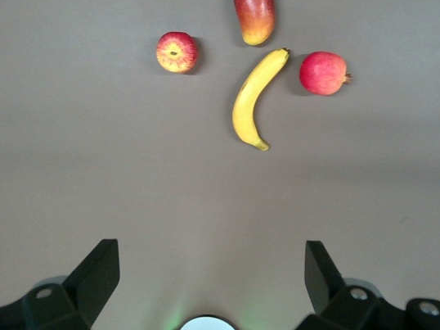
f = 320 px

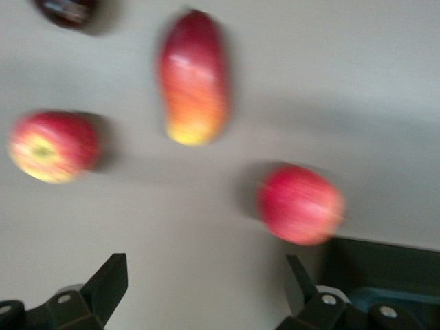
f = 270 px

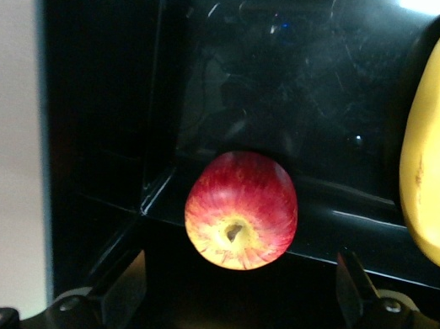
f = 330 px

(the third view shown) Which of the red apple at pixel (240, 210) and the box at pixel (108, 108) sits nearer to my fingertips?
The red apple.
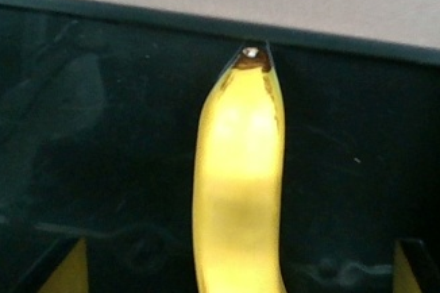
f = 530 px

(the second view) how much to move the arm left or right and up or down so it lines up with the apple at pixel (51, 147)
14.9 cm to the left / 7.4 cm up.
